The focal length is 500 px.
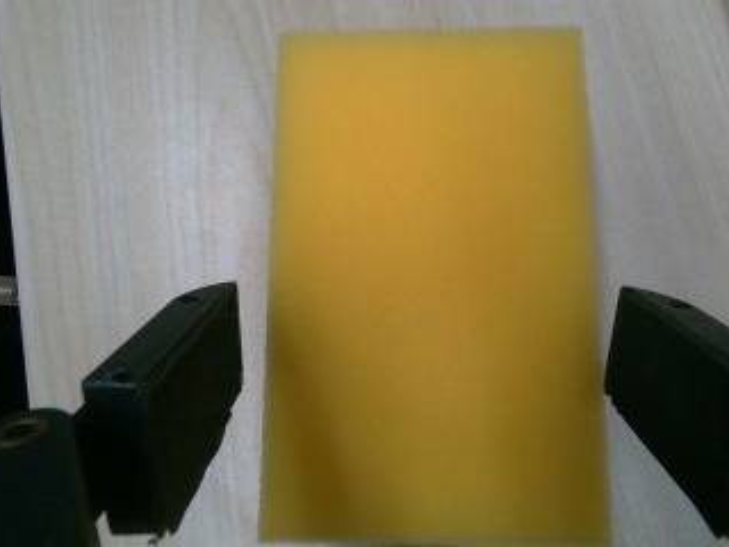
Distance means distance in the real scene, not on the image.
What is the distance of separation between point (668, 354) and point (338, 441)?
5.5 centimetres

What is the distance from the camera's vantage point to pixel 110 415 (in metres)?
0.064

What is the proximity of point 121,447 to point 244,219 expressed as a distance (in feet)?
0.288

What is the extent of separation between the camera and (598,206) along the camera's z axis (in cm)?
13.7

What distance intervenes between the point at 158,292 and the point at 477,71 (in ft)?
0.337

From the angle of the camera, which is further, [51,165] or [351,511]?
[51,165]

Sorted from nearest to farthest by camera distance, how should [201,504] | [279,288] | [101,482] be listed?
[101,482], [279,288], [201,504]

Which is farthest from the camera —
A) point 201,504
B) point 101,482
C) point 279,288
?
point 201,504

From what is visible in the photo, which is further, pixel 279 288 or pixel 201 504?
pixel 201 504

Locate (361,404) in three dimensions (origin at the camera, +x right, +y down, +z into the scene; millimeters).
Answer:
(-1, 22, 84)

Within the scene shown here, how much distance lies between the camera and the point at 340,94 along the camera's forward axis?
0.309 feet

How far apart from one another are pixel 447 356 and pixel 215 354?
0.039 m

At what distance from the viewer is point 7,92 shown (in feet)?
0.506

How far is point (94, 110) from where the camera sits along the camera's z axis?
0.151m

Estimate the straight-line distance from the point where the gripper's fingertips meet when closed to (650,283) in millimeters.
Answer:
70

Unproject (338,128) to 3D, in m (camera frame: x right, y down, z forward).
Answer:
(-0.005, -0.026, 0.090)

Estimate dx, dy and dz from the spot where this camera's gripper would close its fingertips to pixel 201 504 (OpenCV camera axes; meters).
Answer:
(-0.055, 0.056, 0.021)

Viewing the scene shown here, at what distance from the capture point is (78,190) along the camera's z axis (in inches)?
5.83

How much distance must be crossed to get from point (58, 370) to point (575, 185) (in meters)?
0.144

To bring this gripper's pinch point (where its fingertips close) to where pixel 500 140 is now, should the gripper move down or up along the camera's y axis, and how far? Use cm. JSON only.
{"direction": "up", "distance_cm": 3.5}

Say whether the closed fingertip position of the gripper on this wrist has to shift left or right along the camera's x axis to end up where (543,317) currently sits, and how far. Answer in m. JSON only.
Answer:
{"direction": "right", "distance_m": 0.020}

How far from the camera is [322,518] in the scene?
83 millimetres

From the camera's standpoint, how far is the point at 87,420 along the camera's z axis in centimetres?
6.4

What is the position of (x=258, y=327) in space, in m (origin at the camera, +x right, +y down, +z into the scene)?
(-0.029, 0.015, 0.138)

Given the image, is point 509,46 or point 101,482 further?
point 509,46

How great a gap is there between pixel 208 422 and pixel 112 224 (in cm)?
9.1

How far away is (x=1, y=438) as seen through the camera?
61 millimetres
